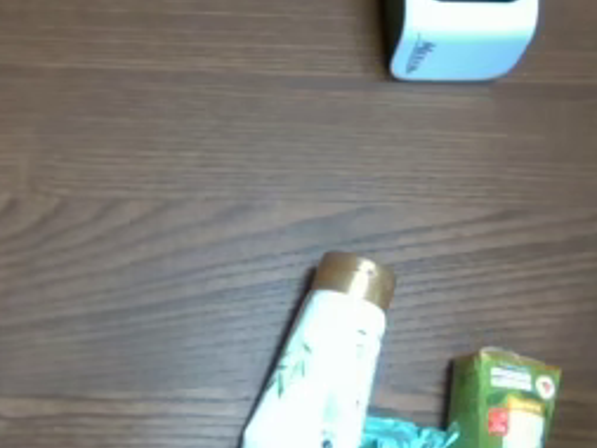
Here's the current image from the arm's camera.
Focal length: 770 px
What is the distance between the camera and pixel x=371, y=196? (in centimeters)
51.4 centimeters
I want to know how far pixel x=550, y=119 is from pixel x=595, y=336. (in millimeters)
156 millimeters
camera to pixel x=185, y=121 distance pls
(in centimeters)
50.8 centimeters
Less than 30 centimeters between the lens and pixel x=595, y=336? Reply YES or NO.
NO
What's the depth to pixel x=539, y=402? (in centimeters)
43.8 centimeters
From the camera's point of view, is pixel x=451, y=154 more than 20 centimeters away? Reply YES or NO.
YES
